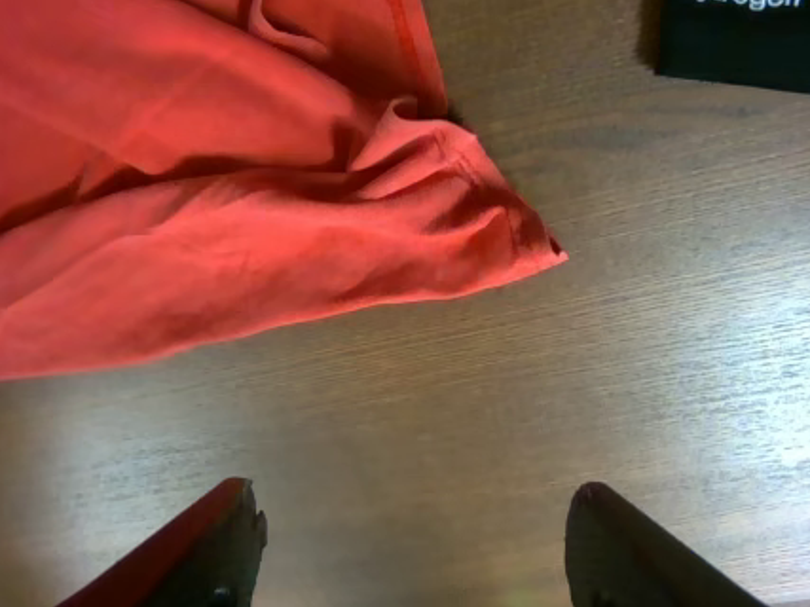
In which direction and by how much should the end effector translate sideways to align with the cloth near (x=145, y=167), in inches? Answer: left 5.2 in
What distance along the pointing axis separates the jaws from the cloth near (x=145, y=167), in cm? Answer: 22.3 cm
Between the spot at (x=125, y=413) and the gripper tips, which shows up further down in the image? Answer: the gripper tips
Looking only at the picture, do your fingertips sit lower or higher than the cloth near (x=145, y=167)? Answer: lower
